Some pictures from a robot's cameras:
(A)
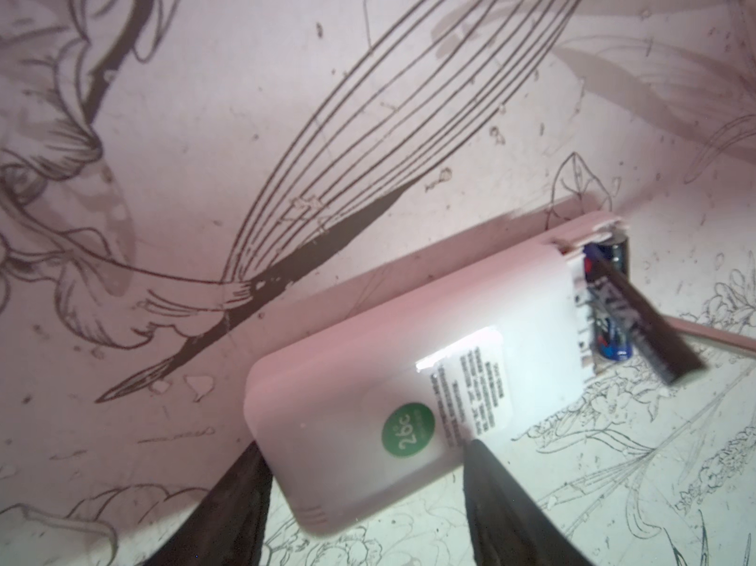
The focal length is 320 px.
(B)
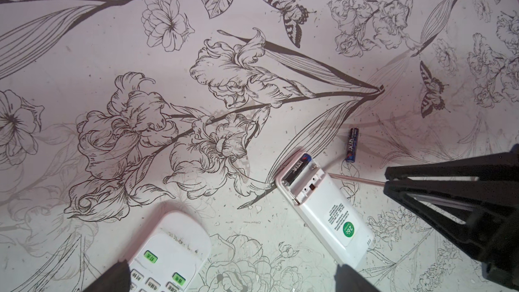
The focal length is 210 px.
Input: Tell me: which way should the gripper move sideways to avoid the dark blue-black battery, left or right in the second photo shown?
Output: left
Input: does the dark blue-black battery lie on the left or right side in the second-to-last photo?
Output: right
